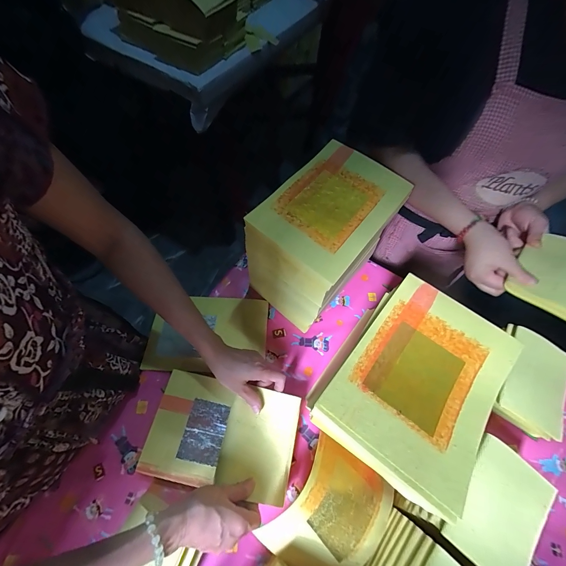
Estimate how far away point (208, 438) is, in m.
0.449
